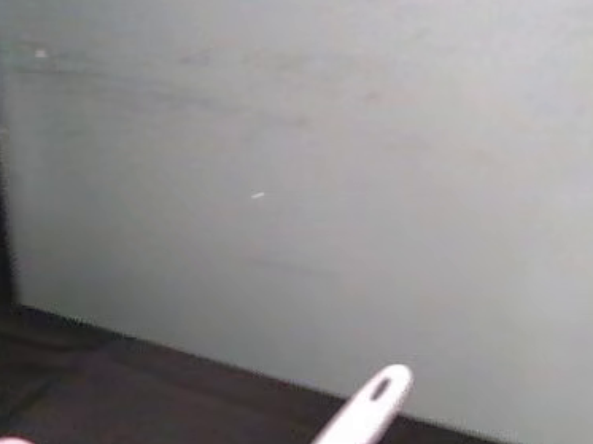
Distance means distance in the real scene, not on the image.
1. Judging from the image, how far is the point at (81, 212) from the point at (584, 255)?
around 26.5 in
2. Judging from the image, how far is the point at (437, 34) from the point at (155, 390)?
around 17.9 in
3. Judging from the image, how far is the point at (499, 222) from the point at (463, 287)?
around 3.6 in
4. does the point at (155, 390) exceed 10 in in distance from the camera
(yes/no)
yes
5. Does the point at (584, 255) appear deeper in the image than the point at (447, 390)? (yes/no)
no
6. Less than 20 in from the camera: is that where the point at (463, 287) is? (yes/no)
no
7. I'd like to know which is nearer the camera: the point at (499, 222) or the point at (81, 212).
the point at (499, 222)
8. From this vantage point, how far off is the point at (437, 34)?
around 26.0 in
